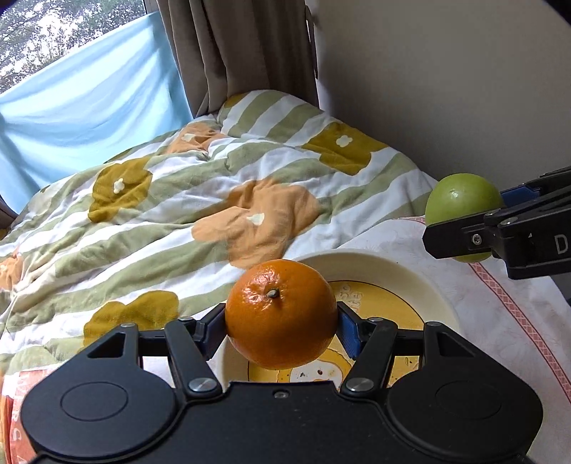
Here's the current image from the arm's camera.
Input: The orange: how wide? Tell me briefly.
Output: Looks like 55 millimeters.
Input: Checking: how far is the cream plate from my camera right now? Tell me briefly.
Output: Estimated at 221 millimeters.
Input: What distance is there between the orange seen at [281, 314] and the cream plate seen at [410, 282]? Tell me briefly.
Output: About 159 millimeters, straight-line.
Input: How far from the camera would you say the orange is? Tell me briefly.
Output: 115 millimeters or so.
